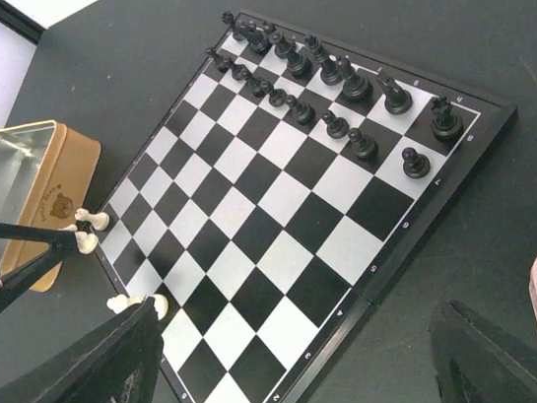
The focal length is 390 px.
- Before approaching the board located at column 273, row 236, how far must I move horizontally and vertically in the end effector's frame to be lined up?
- left by 0.013 meters, down by 0.076 meters
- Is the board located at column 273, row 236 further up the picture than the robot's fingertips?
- yes
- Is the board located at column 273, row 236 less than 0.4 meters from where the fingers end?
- yes
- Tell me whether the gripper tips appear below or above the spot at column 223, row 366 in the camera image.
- above
